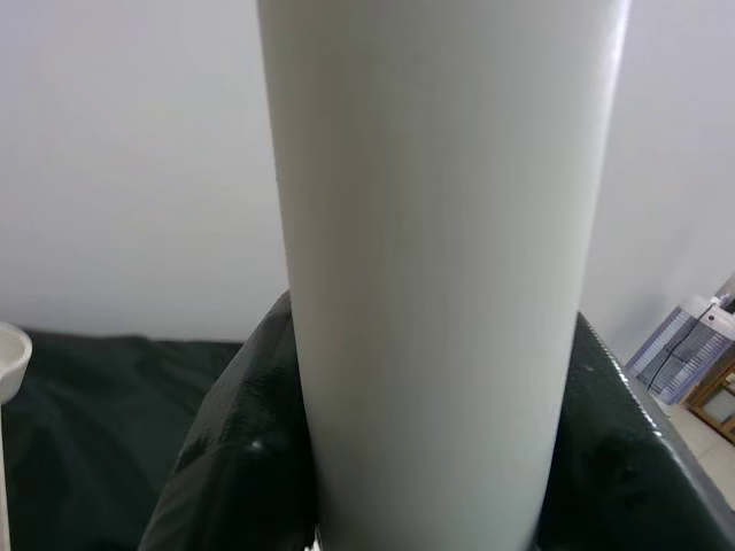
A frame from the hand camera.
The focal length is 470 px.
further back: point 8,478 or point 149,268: Point 149,268.
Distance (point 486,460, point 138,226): 434 millimeters.
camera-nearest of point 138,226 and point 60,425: Point 60,425.
